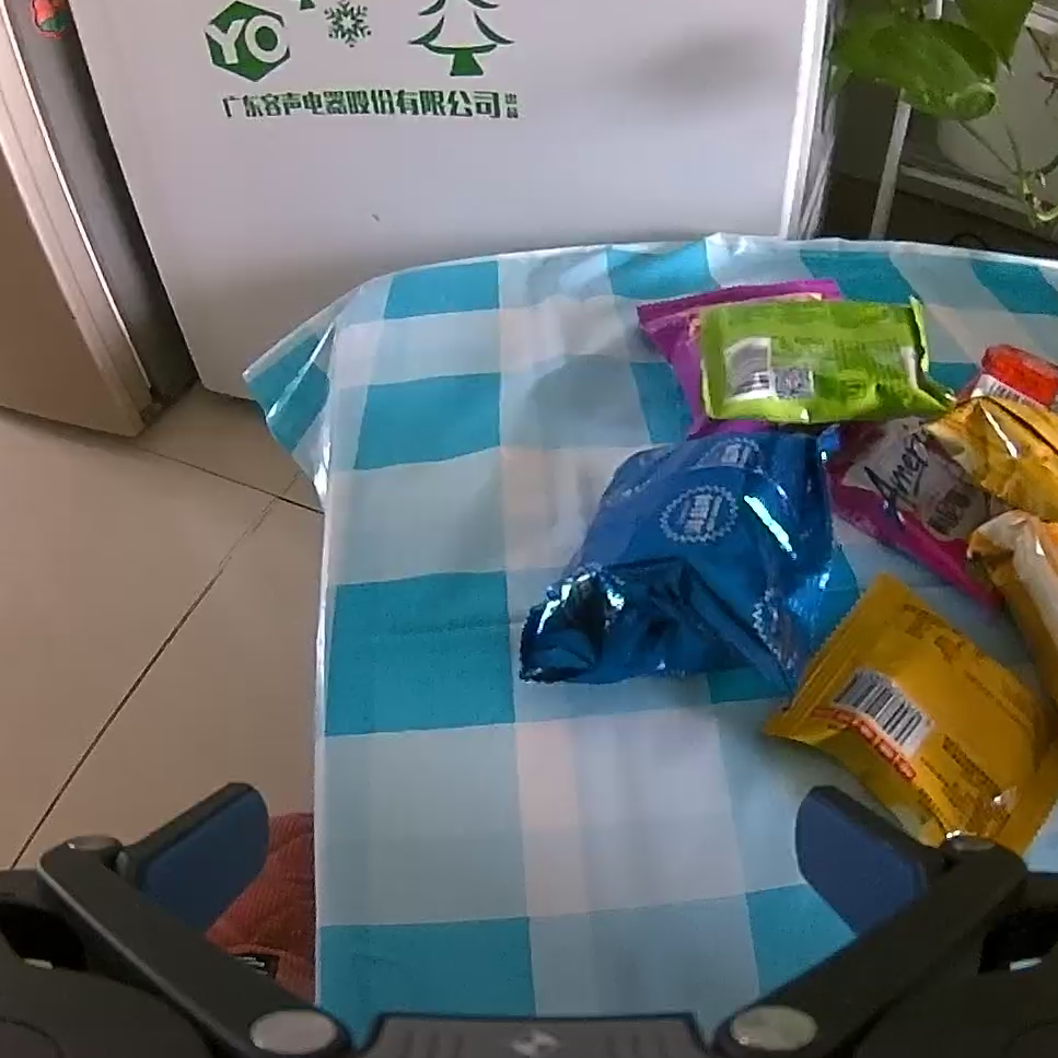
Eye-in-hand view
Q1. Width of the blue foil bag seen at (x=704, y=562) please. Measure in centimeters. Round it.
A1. About 7 centimeters.

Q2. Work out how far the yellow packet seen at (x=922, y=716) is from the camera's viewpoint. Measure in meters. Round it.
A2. The camera is 0.20 meters from the yellow packet seen at (x=922, y=716).

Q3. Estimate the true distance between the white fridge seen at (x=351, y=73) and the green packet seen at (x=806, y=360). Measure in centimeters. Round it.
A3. approx 34 centimeters

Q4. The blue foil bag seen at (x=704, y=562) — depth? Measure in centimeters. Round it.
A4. I'd say 19 centimeters.

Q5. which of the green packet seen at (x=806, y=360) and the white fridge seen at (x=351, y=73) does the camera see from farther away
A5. The white fridge is farther.

